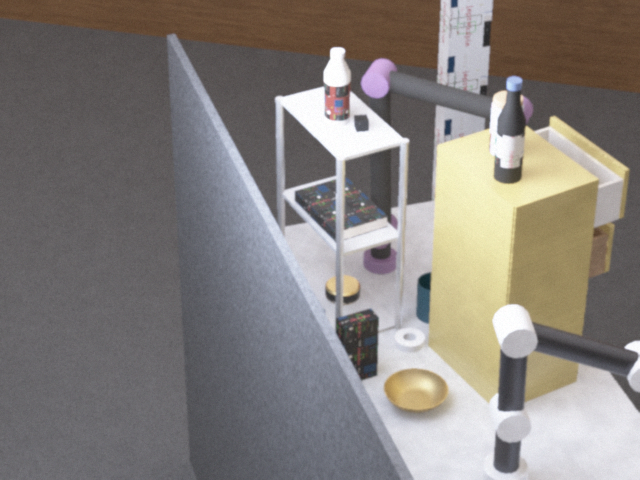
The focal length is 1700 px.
Input: I want to know how far the bowl at 415,390 is from the camera.
Output: approximately 3.84 m
Input: Not the pixel distance, the real one: how far is the point at 488,398 from the bowl at 415,390?
Output: approximately 0.17 m
Input: What is the Euclidean distance between the point at 294,271 and the bottle at 337,90?
Output: approximately 0.67 m
Input: Distance of the box at 360,341 from the lens?
Output: approximately 3.80 m
Input: Is the can at 348,292 more distant from the camera than 7 m? (Y/N)
Output: N
